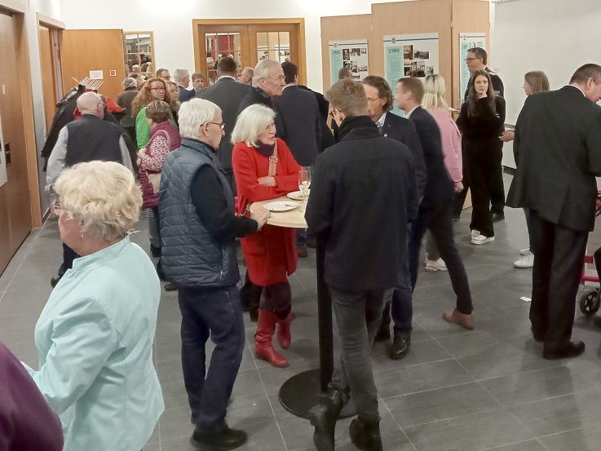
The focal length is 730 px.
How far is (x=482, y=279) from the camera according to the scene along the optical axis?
5448mm

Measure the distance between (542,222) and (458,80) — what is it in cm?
396

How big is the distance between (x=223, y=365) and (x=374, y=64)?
5906 millimetres

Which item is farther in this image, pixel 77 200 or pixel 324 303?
pixel 324 303

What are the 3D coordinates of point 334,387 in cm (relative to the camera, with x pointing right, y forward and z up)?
(15, 324, -72)

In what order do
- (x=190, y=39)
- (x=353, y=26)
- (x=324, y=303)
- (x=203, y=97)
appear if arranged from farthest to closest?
1. (x=190, y=39)
2. (x=353, y=26)
3. (x=203, y=97)
4. (x=324, y=303)

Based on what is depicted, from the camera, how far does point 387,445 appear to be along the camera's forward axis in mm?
3193

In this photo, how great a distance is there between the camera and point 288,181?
4.05 m

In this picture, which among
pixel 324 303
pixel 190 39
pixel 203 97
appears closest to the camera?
pixel 324 303

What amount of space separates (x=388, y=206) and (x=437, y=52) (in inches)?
204

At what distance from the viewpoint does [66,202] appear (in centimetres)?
186

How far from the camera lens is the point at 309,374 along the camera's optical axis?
12.7 ft

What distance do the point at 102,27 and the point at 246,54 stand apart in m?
2.37

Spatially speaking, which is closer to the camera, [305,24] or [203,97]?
[203,97]

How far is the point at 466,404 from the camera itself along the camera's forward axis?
3536 millimetres

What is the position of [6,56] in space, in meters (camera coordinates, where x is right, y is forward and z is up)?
(-2.77, 6.87, 1.59)

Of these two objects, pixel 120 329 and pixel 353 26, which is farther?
pixel 353 26

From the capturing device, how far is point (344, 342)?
3.03 m

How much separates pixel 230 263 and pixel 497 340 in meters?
2.00

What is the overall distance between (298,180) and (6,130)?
3792mm

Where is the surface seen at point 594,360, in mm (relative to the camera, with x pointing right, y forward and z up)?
(1604, 3997, -738)

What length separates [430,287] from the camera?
17.5 ft

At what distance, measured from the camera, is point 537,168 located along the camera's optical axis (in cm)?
387
